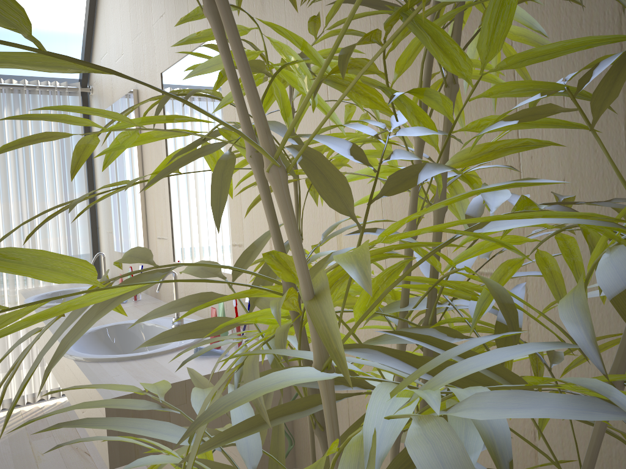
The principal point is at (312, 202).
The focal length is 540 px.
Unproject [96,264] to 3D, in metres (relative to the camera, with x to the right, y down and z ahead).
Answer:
(-1.51, 0.44, 3.78)

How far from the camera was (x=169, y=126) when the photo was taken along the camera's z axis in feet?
7.94

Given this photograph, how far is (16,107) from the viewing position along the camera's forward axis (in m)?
3.46

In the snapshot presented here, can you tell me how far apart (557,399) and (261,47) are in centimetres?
158

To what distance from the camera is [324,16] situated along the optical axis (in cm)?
137

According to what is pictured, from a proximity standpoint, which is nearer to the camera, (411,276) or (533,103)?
(533,103)

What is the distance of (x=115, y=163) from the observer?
317 centimetres

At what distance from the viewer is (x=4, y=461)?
273cm

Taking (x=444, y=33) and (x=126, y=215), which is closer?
(x=444, y=33)

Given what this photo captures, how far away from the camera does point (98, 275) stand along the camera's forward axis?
149 inches

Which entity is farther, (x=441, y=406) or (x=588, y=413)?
(x=441, y=406)

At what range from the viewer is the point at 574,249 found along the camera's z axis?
382 millimetres

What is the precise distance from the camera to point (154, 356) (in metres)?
1.69

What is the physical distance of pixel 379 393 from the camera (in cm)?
25

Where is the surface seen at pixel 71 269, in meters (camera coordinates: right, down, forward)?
(-0.12, 0.03, 0.27)

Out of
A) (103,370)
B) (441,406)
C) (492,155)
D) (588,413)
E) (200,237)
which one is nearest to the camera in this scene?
(588,413)

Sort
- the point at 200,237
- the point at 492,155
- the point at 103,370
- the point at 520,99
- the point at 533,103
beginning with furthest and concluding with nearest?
the point at 200,237 → the point at 103,370 → the point at 520,99 → the point at 492,155 → the point at 533,103

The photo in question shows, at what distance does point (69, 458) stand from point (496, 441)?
3089 millimetres

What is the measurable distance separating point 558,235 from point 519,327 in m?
0.08

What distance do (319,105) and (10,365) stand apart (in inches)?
145

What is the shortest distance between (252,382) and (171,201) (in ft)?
7.53

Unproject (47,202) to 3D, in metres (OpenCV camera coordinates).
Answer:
(-1.74, 0.00, 3.56)

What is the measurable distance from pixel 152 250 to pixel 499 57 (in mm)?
2388
